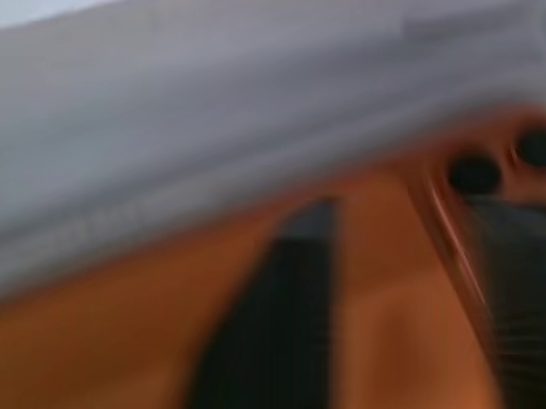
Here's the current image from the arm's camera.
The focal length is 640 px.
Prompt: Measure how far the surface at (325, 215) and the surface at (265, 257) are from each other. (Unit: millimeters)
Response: Close to 12 mm.

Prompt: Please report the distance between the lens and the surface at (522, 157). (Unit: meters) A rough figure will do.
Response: 0.14 m or so.

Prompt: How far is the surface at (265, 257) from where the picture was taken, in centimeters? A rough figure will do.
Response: Looks like 8 cm.

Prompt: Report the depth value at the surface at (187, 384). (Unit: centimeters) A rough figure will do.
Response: About 7 cm.

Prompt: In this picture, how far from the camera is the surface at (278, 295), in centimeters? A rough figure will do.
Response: 7 cm.

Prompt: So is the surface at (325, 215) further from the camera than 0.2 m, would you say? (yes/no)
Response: No.

